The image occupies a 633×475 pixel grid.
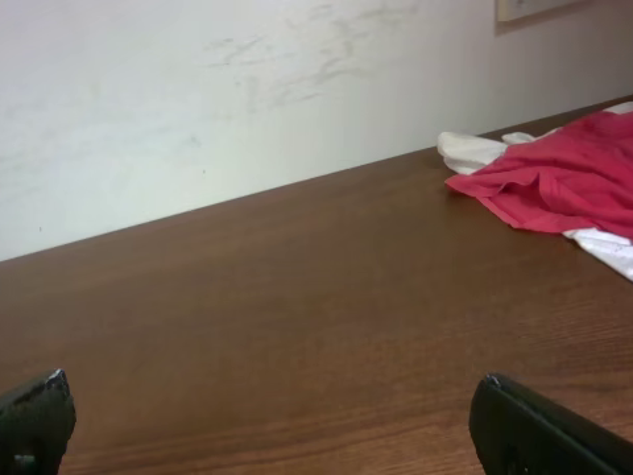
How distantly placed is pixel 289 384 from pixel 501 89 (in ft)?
1.673

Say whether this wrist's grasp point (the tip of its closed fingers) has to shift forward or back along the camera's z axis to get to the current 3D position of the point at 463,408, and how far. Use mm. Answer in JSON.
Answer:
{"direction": "forward", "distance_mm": 179}

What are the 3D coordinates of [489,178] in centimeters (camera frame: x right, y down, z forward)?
(17.9, -6.1, 46.7)

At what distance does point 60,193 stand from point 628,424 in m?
0.650

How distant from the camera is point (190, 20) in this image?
504 millimetres

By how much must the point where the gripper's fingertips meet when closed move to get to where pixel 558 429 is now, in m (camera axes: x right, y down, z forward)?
(0.049, -0.004, -0.022)

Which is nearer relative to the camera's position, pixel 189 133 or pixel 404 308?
pixel 404 308

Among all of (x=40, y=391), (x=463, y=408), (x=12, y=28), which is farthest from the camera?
(x=12, y=28)

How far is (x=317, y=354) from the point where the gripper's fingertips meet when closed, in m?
0.245

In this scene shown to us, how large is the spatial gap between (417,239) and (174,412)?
0.274 m

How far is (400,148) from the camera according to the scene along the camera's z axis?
2.063 feet

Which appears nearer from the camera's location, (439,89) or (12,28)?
(12,28)

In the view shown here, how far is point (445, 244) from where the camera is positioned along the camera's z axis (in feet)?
1.389

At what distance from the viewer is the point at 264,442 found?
0.902 ft

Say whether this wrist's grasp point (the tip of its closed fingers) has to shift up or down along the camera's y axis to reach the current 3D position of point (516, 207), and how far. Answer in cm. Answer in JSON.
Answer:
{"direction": "up", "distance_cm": 6.4}

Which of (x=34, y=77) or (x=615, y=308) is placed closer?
(x=615, y=308)

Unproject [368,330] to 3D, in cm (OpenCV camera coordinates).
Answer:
(4.0, 7.4, 34.5)

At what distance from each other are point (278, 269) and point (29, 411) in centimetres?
36.8

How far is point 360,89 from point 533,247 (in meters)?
0.307

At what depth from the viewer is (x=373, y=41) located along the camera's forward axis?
55.3 cm

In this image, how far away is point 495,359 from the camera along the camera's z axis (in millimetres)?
300

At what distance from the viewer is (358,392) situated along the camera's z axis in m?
0.296

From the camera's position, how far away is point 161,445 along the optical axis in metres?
0.285

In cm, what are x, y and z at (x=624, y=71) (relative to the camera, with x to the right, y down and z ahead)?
(41.9, -22.7, 62.7)

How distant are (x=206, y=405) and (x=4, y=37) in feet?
1.638

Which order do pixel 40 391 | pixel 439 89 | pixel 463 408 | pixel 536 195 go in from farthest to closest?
pixel 439 89 > pixel 536 195 > pixel 463 408 > pixel 40 391

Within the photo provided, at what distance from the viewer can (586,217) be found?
1.303 ft
